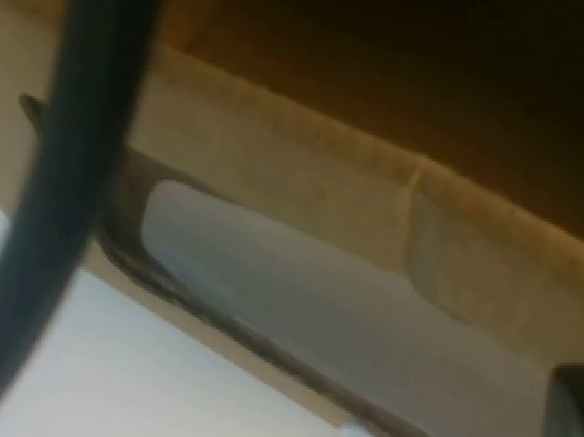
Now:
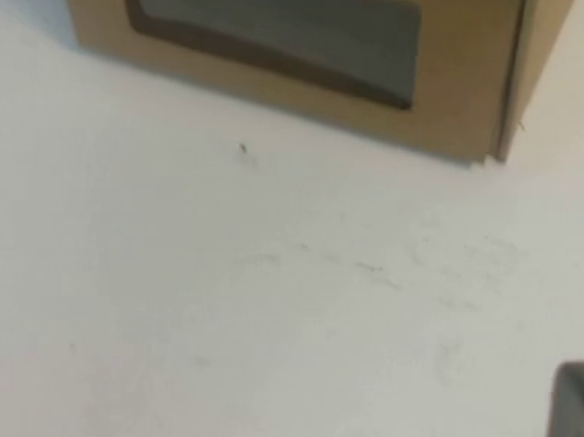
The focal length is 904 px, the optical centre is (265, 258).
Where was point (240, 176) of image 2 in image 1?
out of view
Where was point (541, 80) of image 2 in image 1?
out of view
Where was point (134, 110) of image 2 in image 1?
[241, 426]
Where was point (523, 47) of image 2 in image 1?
out of view
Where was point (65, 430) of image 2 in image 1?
out of view
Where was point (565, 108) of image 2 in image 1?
out of view
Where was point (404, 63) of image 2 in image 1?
out of view
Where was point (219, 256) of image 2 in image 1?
out of view
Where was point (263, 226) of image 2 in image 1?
out of view
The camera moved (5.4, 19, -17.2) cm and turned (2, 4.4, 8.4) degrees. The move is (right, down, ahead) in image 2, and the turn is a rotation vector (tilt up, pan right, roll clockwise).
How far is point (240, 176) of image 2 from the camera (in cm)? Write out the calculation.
Same point in image 1: out of view, so can't triangulate
Estimated depth ~ 54.8 cm
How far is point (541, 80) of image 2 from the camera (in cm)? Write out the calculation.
Same point in image 1: out of view, so can't triangulate
Estimated depth ~ 56.1 cm
